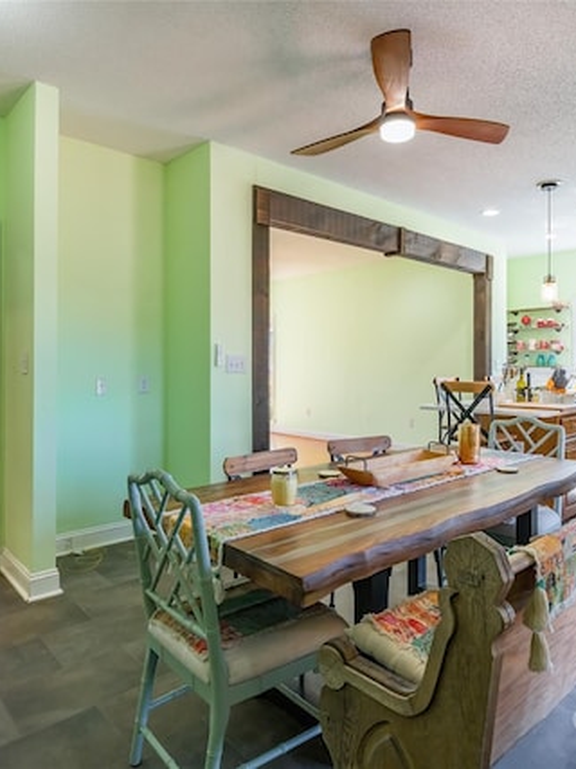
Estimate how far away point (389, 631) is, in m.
1.32
